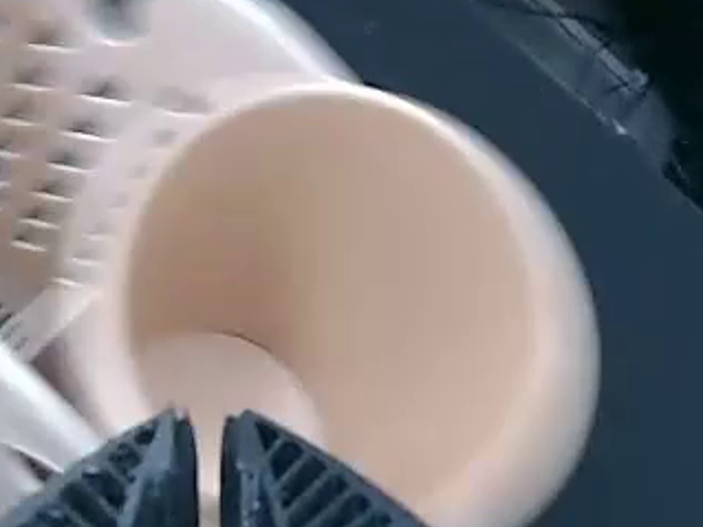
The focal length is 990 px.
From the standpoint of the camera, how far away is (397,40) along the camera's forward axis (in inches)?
14.23

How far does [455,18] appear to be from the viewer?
1.225 ft

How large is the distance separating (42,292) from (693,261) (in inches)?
9.12

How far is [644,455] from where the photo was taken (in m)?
0.343

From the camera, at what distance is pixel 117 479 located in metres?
0.115

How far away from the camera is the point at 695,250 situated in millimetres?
375

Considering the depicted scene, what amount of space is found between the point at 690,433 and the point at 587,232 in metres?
0.079

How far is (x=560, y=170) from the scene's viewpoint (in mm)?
364

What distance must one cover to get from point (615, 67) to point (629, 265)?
92.2cm

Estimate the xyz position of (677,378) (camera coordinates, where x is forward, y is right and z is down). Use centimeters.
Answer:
(35.6, 11.6, 4.1)

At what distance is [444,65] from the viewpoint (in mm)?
364

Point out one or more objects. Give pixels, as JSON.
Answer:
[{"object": "paper cup", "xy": [362, 276]}]

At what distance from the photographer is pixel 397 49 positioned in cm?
36.0

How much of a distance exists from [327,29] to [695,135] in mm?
939

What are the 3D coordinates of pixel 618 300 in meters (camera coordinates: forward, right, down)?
(0.357, 0.095, 0.013)
